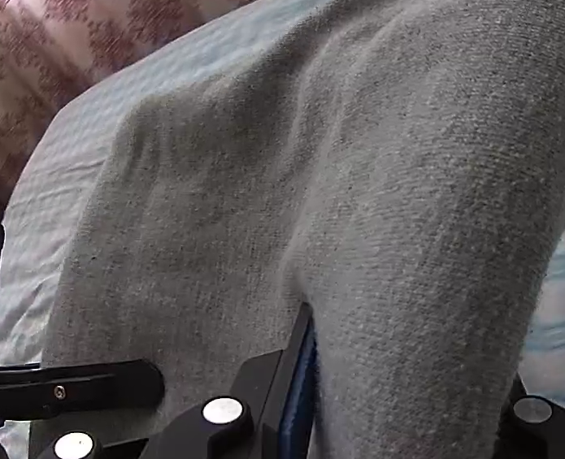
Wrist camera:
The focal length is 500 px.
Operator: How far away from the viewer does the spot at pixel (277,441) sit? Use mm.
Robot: 82
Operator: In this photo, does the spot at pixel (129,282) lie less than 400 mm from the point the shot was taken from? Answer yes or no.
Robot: Yes.
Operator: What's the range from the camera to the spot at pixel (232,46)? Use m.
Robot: 0.573
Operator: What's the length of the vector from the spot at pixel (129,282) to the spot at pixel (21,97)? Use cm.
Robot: 124.6
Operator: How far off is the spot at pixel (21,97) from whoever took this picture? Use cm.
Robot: 119.7
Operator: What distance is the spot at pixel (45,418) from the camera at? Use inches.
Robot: 6.5
